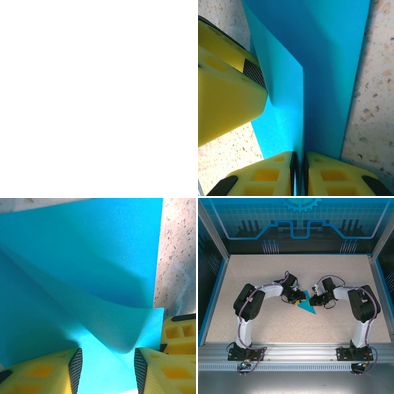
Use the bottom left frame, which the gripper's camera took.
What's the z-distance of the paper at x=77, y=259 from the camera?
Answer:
Somewhere near 6.8 centimeters.
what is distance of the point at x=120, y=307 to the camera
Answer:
The camera is 9.3 centimeters from the point at x=120, y=307.
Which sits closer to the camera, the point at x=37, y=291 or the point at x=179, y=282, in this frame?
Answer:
Closer: the point at x=37, y=291
